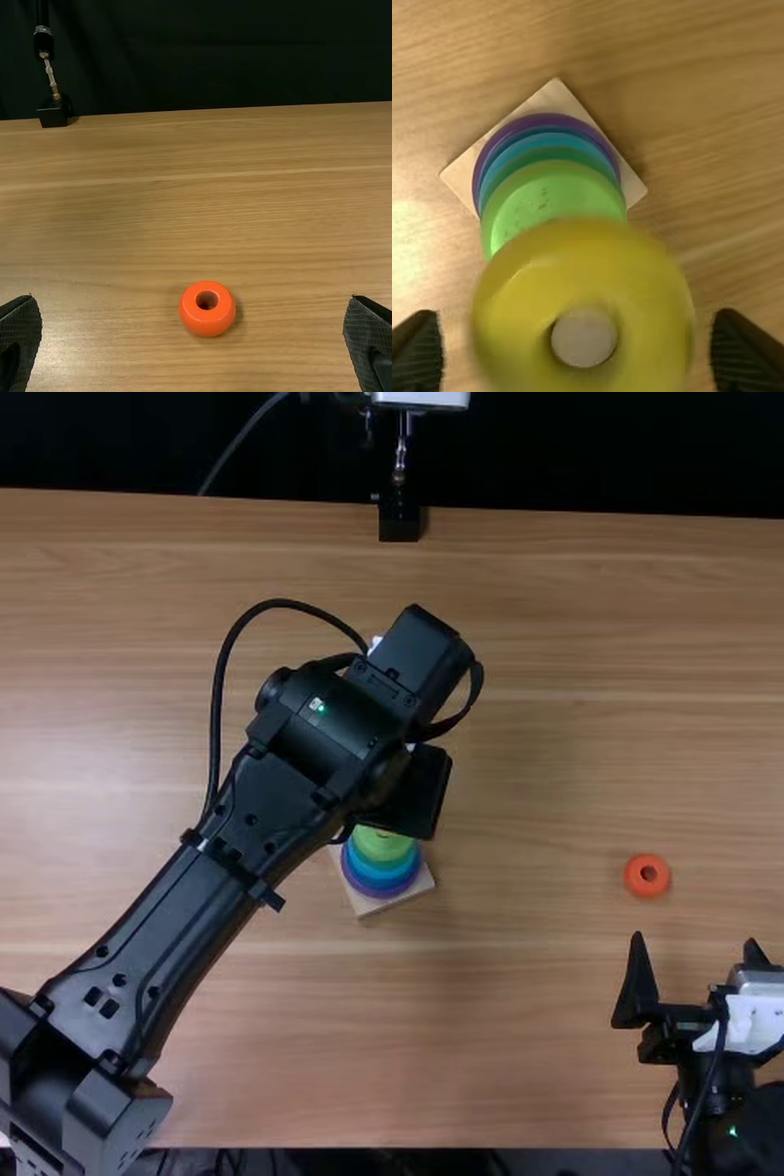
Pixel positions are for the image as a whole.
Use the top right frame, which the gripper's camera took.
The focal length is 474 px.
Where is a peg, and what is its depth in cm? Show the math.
Pixel: (584, 337)
Opposite edges: (550, 337), (616, 337)
Size in the image = 616 - 550 = 66 px
True size ≈ 1.4 cm
Distance = focal length × true size / size in the image = 474 × 1.4 / 66 = 10.1 cm
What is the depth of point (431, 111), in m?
0.265
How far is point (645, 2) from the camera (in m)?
0.267
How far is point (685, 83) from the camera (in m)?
0.279
